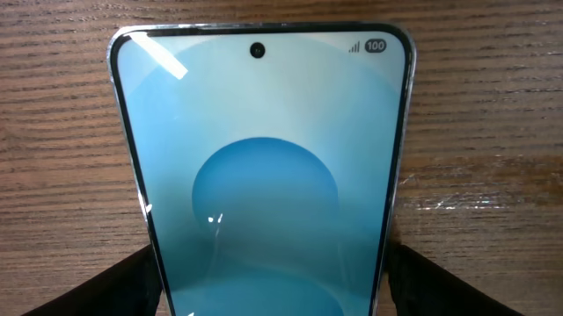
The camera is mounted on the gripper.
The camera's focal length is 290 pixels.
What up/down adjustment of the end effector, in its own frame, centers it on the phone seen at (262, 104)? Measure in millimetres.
Around 54 millimetres up, I think.
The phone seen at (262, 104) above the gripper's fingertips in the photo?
Yes.
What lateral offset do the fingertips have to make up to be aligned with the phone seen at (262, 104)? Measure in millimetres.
Just about 4 millimetres to the left.
